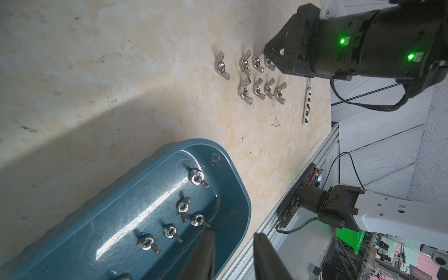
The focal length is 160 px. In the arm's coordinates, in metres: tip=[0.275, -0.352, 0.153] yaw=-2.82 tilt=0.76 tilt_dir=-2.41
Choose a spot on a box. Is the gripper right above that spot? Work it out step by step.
Box: at (242, 194)
Going straight down, the gripper lands at: (158, 175)
Offset right in the picture ≈ 0.086 m
Offset up in the picture ≈ -0.030 m
Picture right, in the arm's axes = (cos(yaw), sin(yaw)) = (cos(-2.82), sin(-2.82)) = (-0.949, -0.316)
Picture up, in the arm's axes = (-sin(yaw), cos(yaw)) = (0.316, -0.949)
Move = offset right × picture right + offset up × picture up = 0.086 × (-0.949, -0.316) + (-0.030) × (0.316, -0.949) = (-0.091, 0.001) m
Goal = tip + move = (0.275, -0.352) + (-0.091, 0.001) = (0.184, -0.351) m
Distance to move = √((-0.091)² + 0.001²) = 0.091 m
Lined up (within 0.02 m)? 0.091 ≥ 0.02, so no
